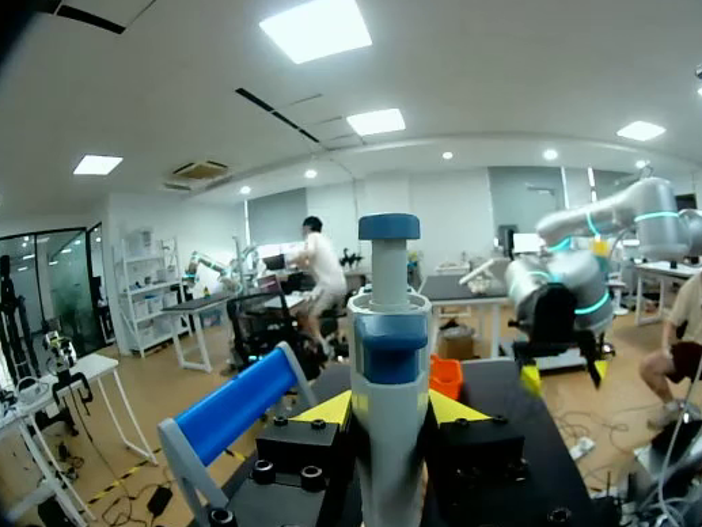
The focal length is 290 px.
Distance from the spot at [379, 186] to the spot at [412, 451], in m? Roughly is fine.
5.59m
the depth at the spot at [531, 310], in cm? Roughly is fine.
37cm
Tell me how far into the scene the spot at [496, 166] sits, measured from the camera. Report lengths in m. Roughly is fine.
4.89m
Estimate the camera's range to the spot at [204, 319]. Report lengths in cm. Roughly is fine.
471cm
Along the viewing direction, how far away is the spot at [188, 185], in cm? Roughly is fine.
432cm
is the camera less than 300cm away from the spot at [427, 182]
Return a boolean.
false
